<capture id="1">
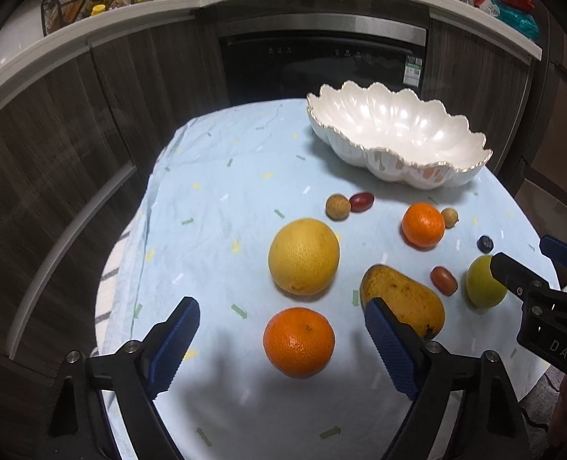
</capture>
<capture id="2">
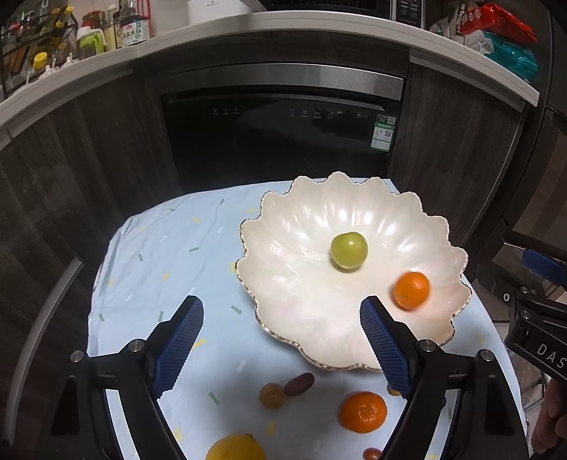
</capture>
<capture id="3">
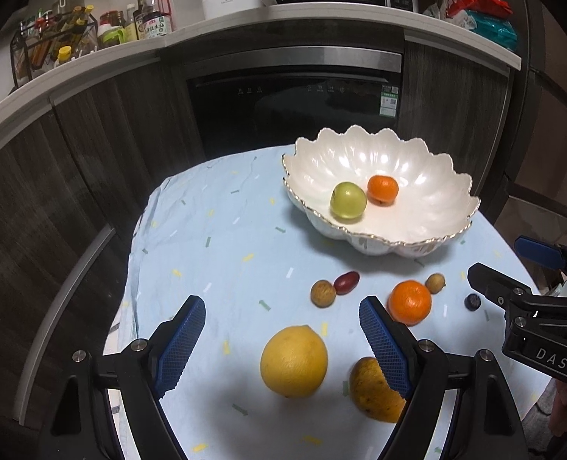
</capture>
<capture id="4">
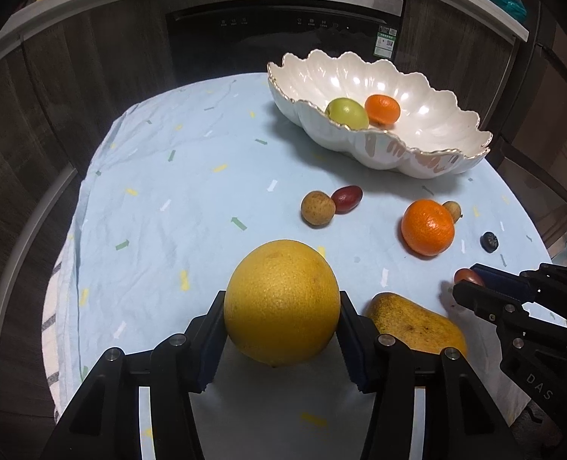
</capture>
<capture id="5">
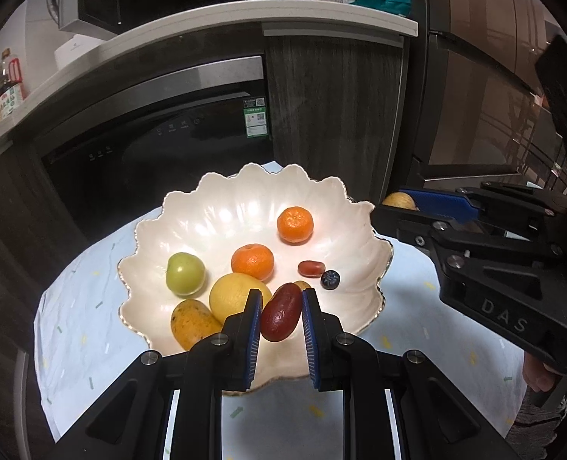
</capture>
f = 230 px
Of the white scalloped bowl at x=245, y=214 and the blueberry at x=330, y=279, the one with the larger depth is the white scalloped bowl.
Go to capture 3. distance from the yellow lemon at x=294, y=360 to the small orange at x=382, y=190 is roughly 25.1 cm
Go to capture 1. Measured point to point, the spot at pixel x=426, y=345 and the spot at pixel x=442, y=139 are 39.0 cm apart.
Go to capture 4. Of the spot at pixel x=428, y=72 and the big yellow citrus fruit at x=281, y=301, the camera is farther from the spot at pixel x=428, y=72.
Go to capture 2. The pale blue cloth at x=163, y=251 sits 32.2 cm from the camera.
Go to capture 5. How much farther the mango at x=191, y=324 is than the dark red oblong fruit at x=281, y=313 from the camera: 6.7 cm.
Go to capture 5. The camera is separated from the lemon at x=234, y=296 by 18.9 cm.
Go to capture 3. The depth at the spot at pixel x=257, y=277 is 25.9 cm.
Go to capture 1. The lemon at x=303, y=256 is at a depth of 15.2 cm.
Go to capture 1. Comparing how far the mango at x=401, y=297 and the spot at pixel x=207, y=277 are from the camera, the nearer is the mango at x=401, y=297.
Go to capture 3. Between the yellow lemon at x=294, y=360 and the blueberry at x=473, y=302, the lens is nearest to the yellow lemon.
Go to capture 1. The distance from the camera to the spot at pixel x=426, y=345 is 6.7 cm.
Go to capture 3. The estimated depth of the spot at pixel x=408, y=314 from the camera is 18.5 cm.
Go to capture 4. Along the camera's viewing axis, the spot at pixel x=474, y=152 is 18.2 cm out.
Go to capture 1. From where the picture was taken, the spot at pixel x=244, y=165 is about 30.5 cm away.
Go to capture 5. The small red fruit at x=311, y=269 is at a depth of 24.9 cm.
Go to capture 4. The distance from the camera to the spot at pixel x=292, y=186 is 20.2 cm.
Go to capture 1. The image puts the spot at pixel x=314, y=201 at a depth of 25.7 cm.
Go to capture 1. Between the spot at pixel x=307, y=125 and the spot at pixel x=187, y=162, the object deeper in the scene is the spot at pixel x=307, y=125.
